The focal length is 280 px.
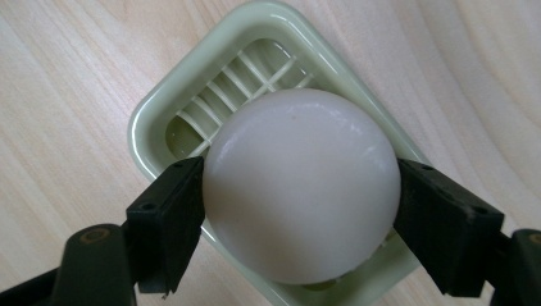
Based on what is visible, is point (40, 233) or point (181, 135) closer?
point (181, 135)

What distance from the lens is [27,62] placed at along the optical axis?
13.5cm

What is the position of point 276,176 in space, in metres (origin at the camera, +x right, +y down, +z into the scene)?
(0.001, 0.006, 0.071)

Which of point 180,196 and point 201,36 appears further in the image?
point 201,36

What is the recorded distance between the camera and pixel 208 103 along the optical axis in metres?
0.118

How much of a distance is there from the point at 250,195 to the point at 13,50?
14.8 cm

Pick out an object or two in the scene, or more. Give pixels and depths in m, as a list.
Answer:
- pale green slatted soap dish [191, 109]: 0.117 m
- round white soap [301, 183]: 0.071 m

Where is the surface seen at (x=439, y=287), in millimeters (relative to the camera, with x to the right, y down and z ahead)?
(45, 36, 74)

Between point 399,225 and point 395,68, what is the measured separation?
7.5cm

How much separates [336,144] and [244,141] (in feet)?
0.077

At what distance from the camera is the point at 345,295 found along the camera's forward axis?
0.119m

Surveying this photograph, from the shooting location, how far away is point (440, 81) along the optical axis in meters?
0.129

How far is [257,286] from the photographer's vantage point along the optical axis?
114 millimetres

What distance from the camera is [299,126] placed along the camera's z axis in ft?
0.231

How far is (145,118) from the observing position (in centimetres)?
10.4

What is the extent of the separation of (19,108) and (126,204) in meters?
0.071

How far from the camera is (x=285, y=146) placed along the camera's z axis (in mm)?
71

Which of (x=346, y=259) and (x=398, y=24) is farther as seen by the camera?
(x=398, y=24)
